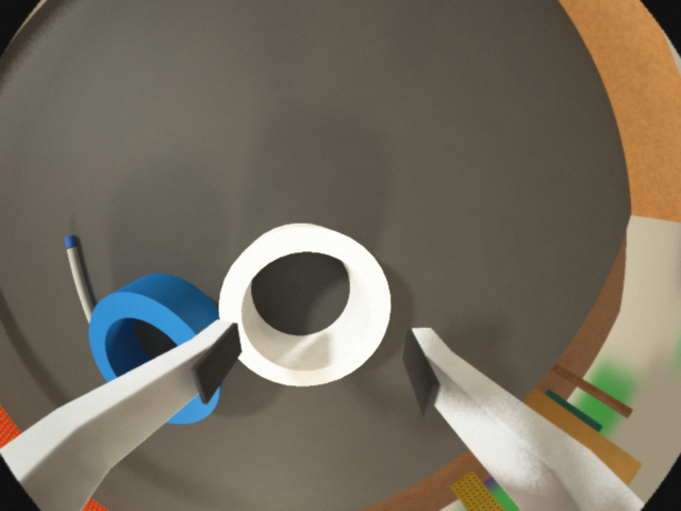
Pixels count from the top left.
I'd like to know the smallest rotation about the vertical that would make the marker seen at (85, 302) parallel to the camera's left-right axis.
80 deg.

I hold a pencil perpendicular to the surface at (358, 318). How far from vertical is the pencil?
90 deg.

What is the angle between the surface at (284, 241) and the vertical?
90 deg.

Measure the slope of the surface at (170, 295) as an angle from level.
90 deg.

